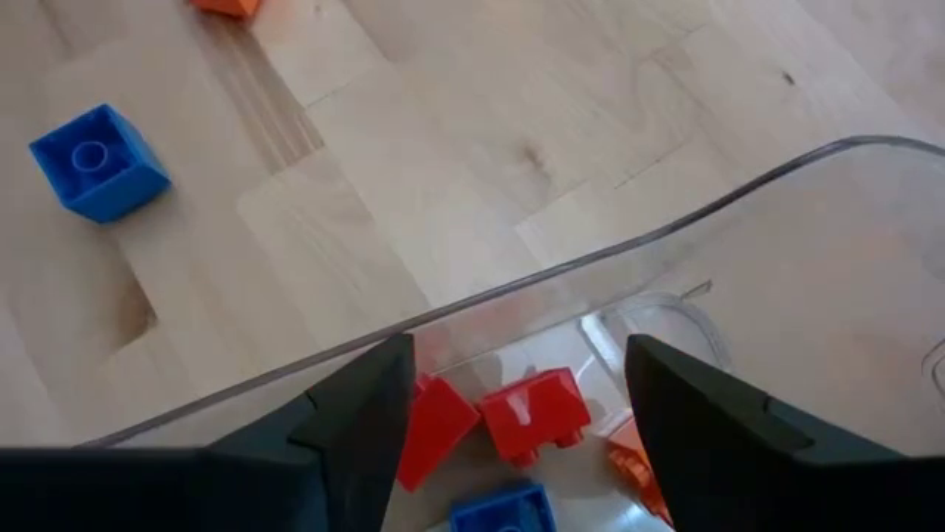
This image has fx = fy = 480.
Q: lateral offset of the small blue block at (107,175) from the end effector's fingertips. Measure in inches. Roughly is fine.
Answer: left 6 in
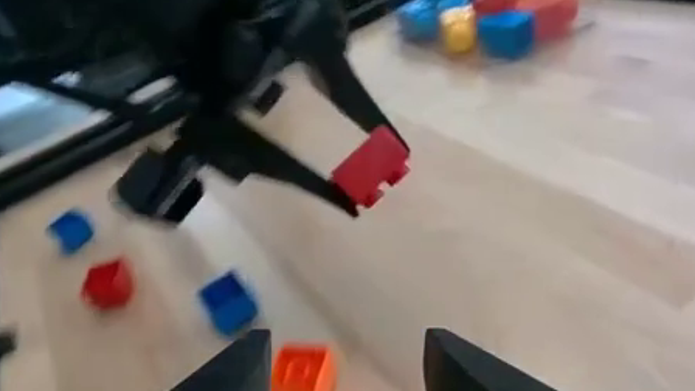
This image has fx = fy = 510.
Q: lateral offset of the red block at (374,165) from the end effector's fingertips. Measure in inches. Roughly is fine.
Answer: right 1 in
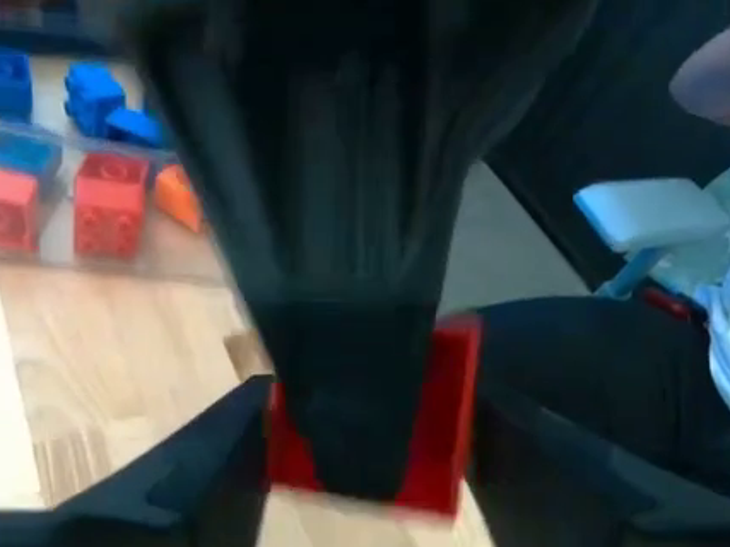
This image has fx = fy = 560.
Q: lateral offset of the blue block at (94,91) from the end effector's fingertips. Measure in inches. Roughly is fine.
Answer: left 5 in
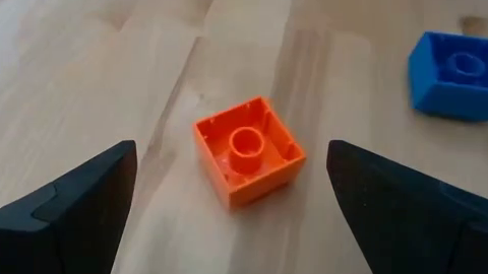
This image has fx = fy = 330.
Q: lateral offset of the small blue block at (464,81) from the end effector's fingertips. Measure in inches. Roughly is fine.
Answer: right 4 in
